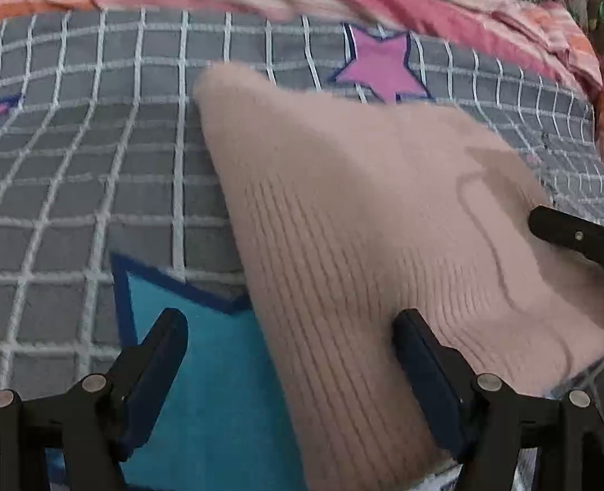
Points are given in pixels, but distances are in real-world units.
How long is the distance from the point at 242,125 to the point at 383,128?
9.4 centimetres

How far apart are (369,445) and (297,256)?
71 mm

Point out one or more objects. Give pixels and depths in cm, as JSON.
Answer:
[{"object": "grey checked blanket", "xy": [33, 239], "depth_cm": 14.5}, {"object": "pale pink ribbed knit garment", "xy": [367, 228], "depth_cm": 13.4}, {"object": "blue star", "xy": [206, 395], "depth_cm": 11.9}]

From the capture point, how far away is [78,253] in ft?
0.486

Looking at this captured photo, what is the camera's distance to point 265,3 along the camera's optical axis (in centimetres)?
28.8

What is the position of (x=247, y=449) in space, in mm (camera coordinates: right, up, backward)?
(-19, -74, -108)

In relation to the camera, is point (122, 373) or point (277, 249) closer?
point (122, 373)

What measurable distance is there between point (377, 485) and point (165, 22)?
1.197 ft

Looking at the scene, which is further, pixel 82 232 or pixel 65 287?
pixel 82 232

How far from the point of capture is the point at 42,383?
101 mm

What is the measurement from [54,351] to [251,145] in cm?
13.5

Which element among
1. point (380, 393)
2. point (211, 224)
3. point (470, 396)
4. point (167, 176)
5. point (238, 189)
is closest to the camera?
point (470, 396)

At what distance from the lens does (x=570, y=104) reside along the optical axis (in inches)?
14.95

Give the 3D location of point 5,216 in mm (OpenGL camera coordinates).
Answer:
(-177, 14, -148)

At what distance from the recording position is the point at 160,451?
9.9 centimetres

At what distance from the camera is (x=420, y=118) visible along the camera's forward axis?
23.4 centimetres

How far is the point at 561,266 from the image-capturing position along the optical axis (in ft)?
0.493

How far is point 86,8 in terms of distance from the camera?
0.238 metres
